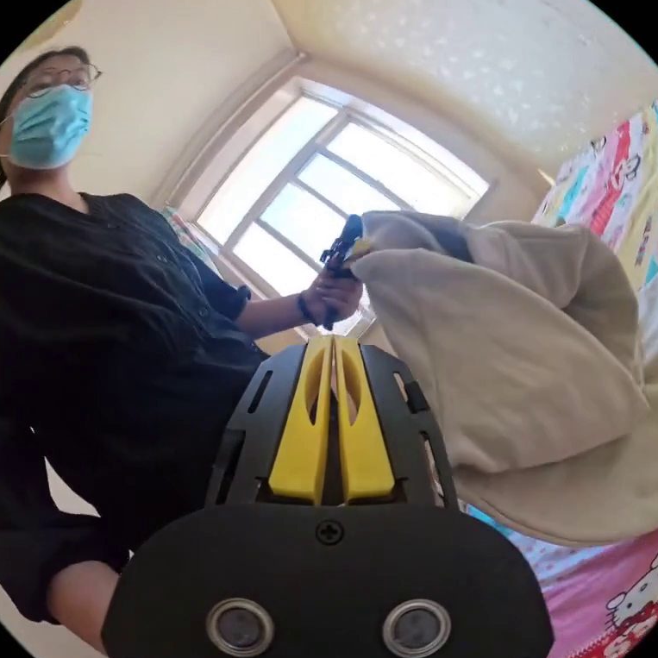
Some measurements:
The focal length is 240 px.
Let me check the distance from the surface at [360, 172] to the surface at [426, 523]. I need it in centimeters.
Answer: Roughly 243.2 centimeters
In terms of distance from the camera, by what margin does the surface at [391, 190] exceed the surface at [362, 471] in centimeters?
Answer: Roughly 186.8 centimeters
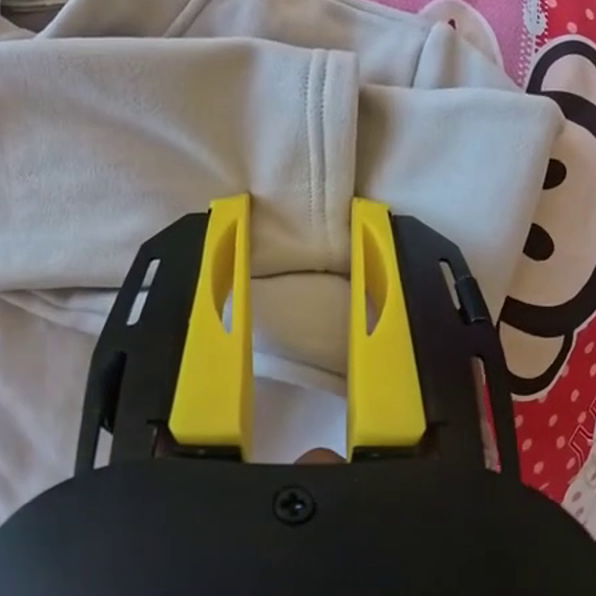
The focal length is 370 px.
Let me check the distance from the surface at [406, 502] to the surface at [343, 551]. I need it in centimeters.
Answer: Roughly 1.2 centimeters
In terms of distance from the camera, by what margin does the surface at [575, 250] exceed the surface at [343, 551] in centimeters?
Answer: Roughly 13.8 centimeters
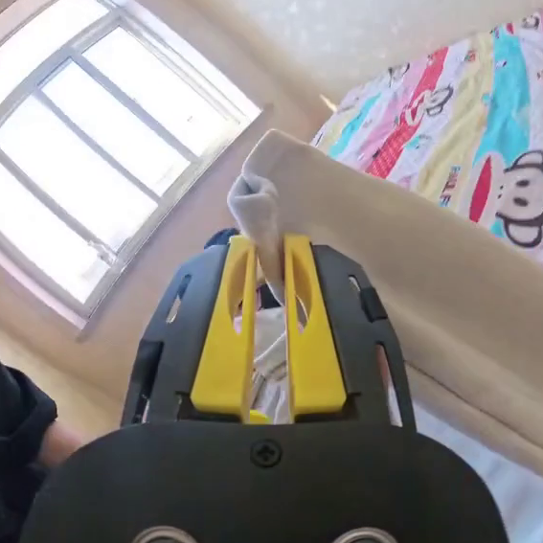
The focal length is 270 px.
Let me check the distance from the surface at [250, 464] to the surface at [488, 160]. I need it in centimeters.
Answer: Roughly 62.0 centimeters
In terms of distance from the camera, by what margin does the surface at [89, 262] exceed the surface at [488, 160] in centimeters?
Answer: Roughly 117.9 centimeters
